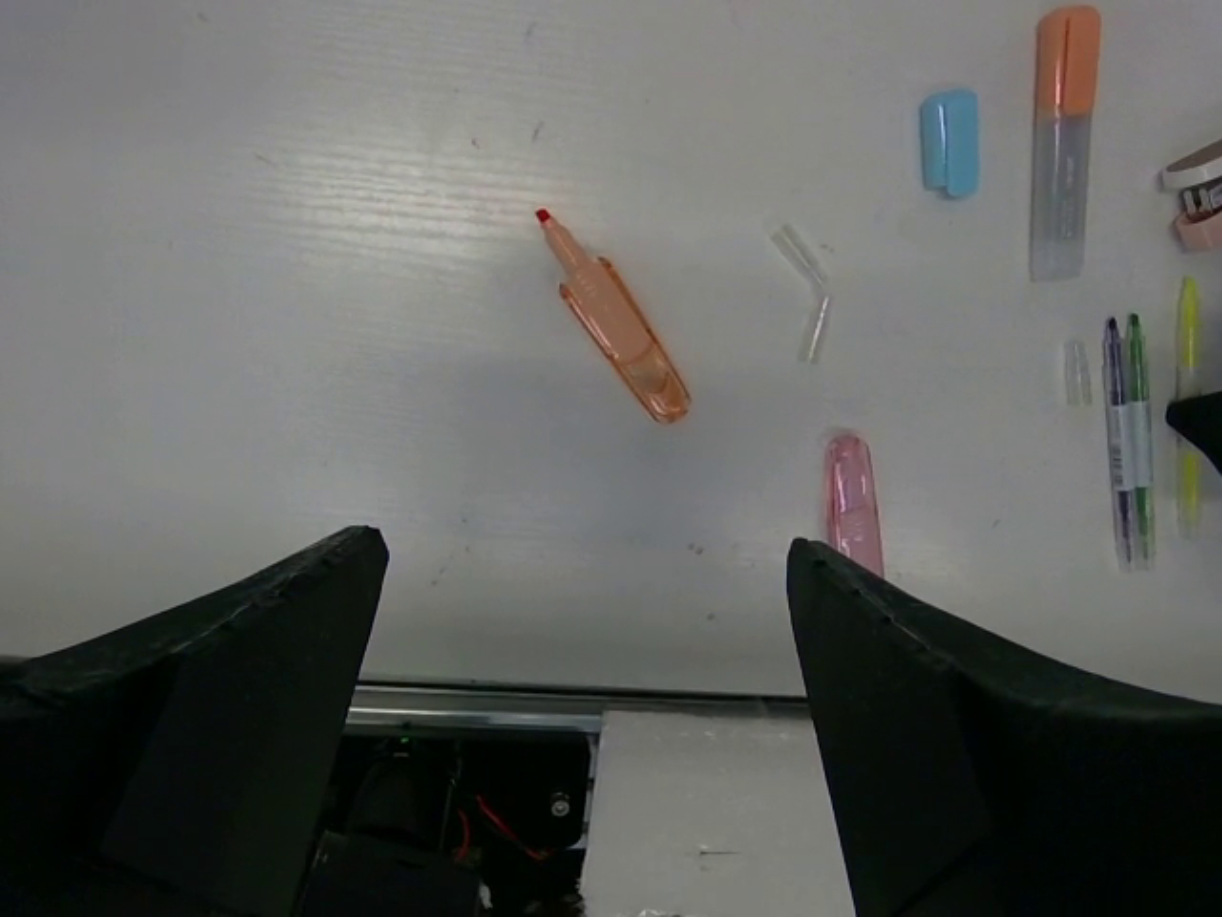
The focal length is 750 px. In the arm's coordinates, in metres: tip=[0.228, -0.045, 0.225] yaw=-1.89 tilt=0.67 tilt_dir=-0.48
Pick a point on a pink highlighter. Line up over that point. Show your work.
Pink highlighter: pixel (854, 535)
Where the gripper would land: (545, 398)
Offset right in the picture ≈ 0.157 m
Offset up in the picture ≈ -0.072 m
Picture right, in the arm's axes = (cos(yaw), sin(yaw)) = (cos(-1.89), sin(-1.89)) = (-0.314, -0.949)
Picture up, in the arm's axes = (-sin(yaw), cos(yaw)) = (0.949, -0.314)
Move = offset right · picture right + offset up · picture up = 0.157 · (-0.314, -0.949) + (-0.072) · (0.949, -0.314) = (-0.118, -0.126) m
Goal = tip + move = (0.228, -0.045) + (-0.118, -0.126) = (0.110, -0.171) m
Distance to move = √((-0.118)² + (-0.126)²) = 0.173 m
Lined up to begin with (within 0.02 m)? 0.173 ≥ 0.02, so no
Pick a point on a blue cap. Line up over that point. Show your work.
Blue cap: pixel (948, 113)
Where the gripper would land: (545, 398)
Offset right in the picture ≈ 0.180 m
Offset up in the picture ≈ 0.128 m
Picture right, in the arm's axes = (cos(yaw), sin(yaw)) = (cos(-1.89), sin(-1.89)) = (-0.314, -0.949)
Picture up, in the arm's axes = (-sin(yaw), cos(yaw)) = (0.949, -0.314)
Move = offset right · picture right + offset up · picture up = 0.180 · (-0.314, -0.949) + 0.128 · (0.949, -0.314) = (0.065, -0.211) m
Goal = tip + move = (0.228, -0.045) + (0.065, -0.211) = (0.293, -0.256) m
Distance to move = √(0.065² + (-0.211)²) = 0.221 m
Lined up to begin with (within 0.02 m)? 0.221 ≥ 0.02, so no
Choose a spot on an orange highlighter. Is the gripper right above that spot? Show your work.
Orange highlighter: pixel (596, 295)
Where the gripper would land: (545, 398)
Offset right in the picture ≈ 0.024 m
Offset up in the picture ≈ 0.048 m
Picture right, in the arm's axes = (cos(yaw), sin(yaw)) = (cos(-1.89), sin(-1.89)) = (-0.314, -0.949)
Picture up, in the arm's axes = (-sin(yaw), cos(yaw)) = (0.949, -0.314)
Move = offset right · picture right + offset up · picture up = 0.024 · (-0.314, -0.949) + 0.048 · (0.949, -0.314) = (0.038, -0.038) m
Goal = tip + move = (0.228, -0.045) + (0.038, -0.038) = (0.266, -0.083) m
Distance to move = √(0.038² + (-0.038)²) = 0.054 m
Lined up (within 0.02 m)? 0.054 ≥ 0.02, so no
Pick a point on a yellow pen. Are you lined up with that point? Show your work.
Yellow pen: pixel (1190, 304)
Where the gripper would land: (545, 398)
Offset right in the picture ≈ 0.330 m
Offset up in the picture ≈ 0.045 m
Picture right, in the arm's axes = (cos(yaw), sin(yaw)) = (cos(-1.89), sin(-1.89)) = (-0.314, -0.949)
Picture up, in the arm's axes = (-sin(yaw), cos(yaw)) = (0.949, -0.314)
Move = offset right · picture right + offset up · picture up = 0.330 · (-0.314, -0.949) + 0.045 · (0.949, -0.314) = (-0.061, -0.327) m
Goal = tip + move = (0.228, -0.045) + (-0.061, -0.327) = (0.167, -0.372) m
Distance to move = √((-0.061)² + (-0.327)²) = 0.333 m
Lined up (within 0.02 m)? 0.333 ≥ 0.02, so no
